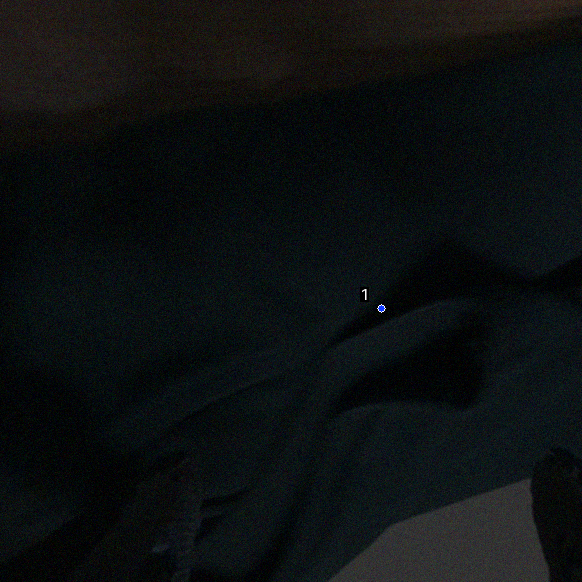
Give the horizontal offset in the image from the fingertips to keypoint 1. Right: 5mm
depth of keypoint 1 177mm
